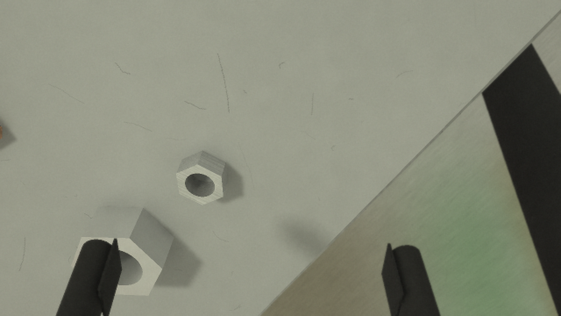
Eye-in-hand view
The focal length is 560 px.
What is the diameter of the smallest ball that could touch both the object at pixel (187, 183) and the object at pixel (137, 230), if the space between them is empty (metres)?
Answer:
0.024
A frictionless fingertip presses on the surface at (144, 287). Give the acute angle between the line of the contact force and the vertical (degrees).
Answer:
0
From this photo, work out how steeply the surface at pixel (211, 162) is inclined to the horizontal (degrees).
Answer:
90
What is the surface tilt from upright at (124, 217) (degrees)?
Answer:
0
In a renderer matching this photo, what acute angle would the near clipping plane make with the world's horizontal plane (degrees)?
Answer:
37
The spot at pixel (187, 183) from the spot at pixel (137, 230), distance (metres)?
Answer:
0.029
